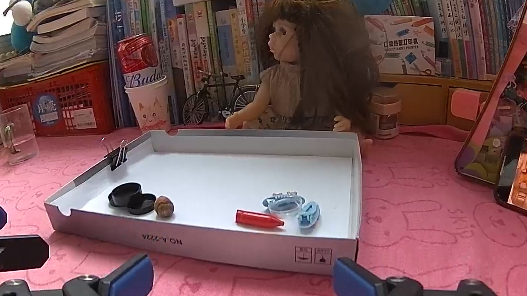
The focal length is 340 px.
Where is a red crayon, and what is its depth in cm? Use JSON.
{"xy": [246, 218], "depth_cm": 30.3}
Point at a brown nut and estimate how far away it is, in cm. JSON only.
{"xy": [163, 205], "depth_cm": 31.9}
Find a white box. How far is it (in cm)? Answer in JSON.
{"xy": [213, 173], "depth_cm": 41.1}
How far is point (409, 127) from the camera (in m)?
0.49
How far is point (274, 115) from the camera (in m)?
0.51
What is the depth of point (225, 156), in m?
0.46
